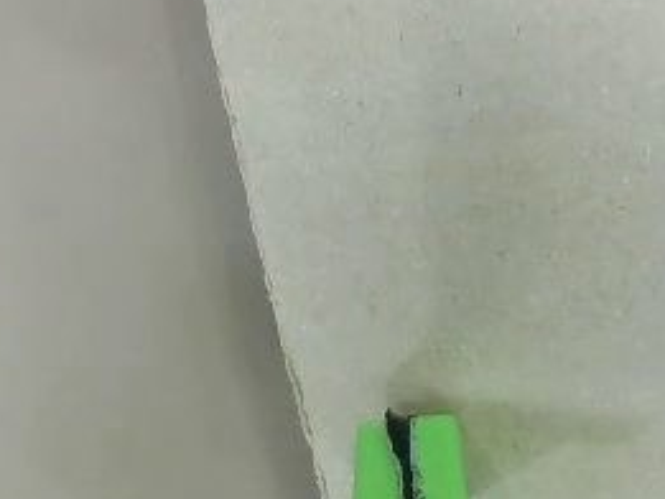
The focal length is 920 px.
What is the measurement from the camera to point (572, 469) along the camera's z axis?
0.487ft

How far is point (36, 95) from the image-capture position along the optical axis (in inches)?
8.52

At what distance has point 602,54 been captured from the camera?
0.12m

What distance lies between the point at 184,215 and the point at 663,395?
126 mm

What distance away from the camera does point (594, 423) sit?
144mm

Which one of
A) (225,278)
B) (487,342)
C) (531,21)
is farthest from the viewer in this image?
(225,278)

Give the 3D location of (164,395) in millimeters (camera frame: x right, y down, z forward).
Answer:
(-45, 39, 243)

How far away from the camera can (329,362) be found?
0.15m

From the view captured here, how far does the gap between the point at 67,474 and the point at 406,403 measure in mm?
146

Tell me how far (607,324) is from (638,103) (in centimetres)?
3.5

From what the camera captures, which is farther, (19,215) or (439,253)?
(19,215)

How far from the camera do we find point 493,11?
0.402ft

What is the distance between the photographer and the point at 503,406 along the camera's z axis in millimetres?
146

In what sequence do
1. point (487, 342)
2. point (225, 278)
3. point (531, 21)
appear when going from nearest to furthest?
point (531, 21) → point (487, 342) → point (225, 278)

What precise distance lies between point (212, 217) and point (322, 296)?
8.2 cm

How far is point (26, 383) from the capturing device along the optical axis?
24.8cm

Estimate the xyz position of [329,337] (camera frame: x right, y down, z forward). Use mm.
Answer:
(0, 14, 149)

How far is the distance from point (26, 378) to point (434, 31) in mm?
171

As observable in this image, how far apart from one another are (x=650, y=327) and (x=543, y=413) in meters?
0.02

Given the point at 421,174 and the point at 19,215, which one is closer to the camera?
the point at 421,174

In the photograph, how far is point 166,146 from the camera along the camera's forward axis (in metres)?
0.22

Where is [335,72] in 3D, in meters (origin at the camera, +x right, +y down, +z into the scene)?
(0.000, -0.026, 0.132)

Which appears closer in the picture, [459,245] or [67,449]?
[459,245]
